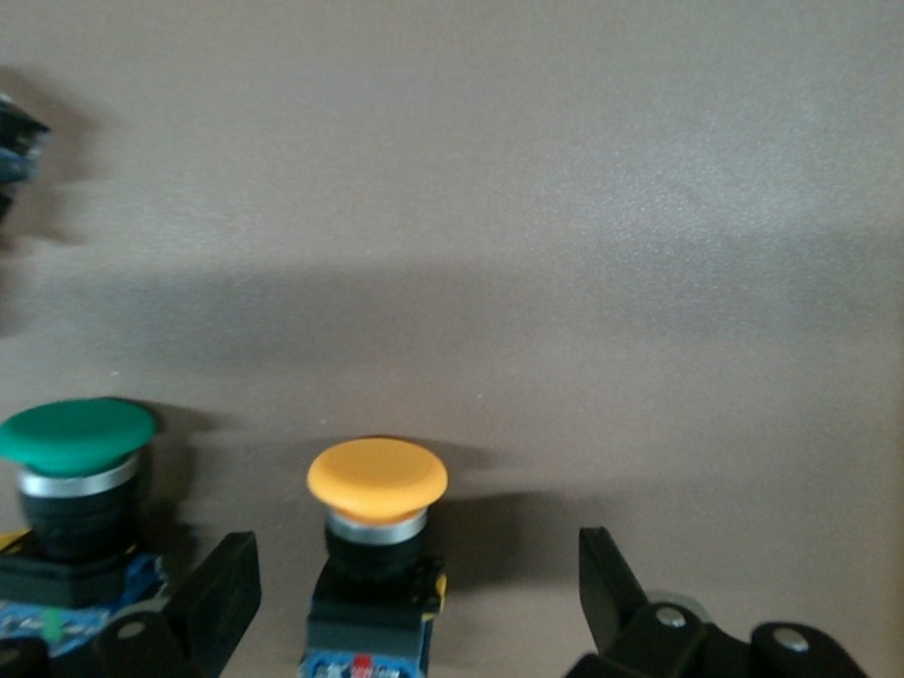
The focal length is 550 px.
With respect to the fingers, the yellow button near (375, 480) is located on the left.
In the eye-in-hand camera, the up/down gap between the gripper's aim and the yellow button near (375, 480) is 0.022 metres up.
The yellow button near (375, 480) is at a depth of 0.153 metres.
